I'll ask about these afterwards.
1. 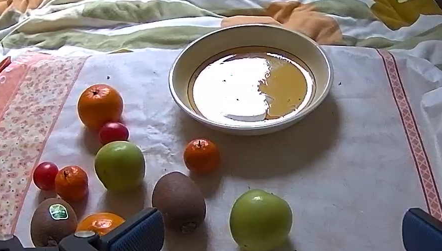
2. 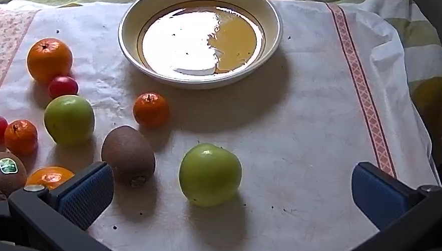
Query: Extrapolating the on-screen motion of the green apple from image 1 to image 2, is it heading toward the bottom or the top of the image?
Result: The top
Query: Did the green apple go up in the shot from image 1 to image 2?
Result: Yes
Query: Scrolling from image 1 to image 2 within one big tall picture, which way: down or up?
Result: Down
